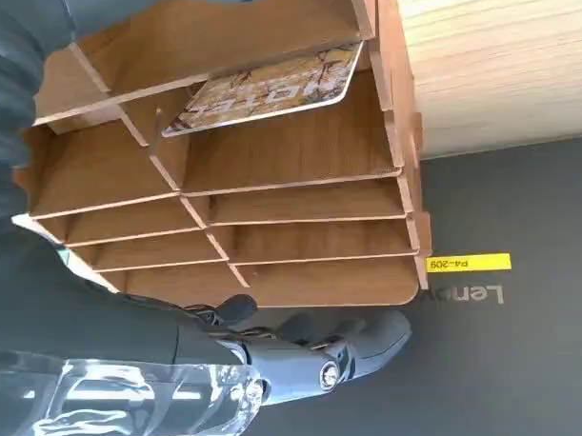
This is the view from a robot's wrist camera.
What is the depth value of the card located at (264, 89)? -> Roughly 114 millimeters from the viewpoint.
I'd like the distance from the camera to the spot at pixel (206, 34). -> Estimated at 144 millimeters.
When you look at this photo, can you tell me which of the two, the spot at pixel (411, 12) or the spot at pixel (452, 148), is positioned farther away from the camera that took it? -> That would be the spot at pixel (452, 148).
